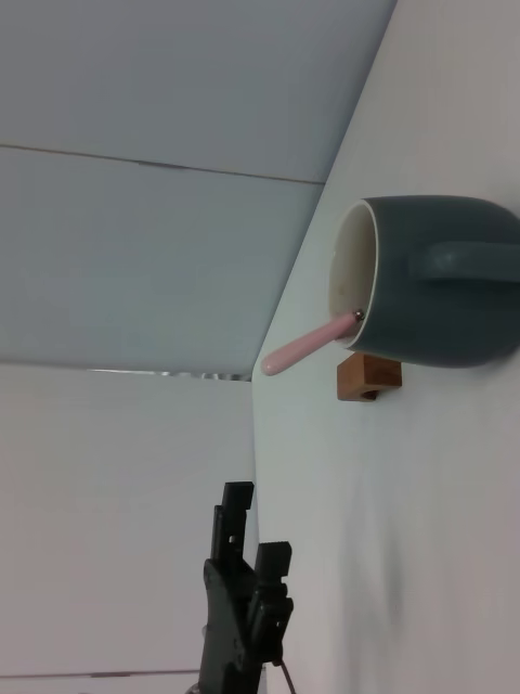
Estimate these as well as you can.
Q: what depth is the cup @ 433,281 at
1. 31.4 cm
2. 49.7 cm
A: 1. 31.4 cm
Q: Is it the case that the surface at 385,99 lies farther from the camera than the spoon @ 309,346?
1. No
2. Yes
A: 2. Yes
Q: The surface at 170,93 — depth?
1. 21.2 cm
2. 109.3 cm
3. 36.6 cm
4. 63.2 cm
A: 4. 63.2 cm
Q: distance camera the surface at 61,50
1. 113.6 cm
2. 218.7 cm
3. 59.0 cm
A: 3. 59.0 cm
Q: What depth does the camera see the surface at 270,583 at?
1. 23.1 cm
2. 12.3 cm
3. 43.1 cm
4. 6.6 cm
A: 3. 43.1 cm
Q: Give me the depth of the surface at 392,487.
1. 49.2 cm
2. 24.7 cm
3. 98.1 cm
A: 1. 49.2 cm
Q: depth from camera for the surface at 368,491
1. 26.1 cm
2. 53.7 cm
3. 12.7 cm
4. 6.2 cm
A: 2. 53.7 cm
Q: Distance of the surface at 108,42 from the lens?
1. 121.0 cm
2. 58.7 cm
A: 2. 58.7 cm
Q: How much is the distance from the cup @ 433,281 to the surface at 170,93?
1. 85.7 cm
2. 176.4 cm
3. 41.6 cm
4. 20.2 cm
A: 3. 41.6 cm
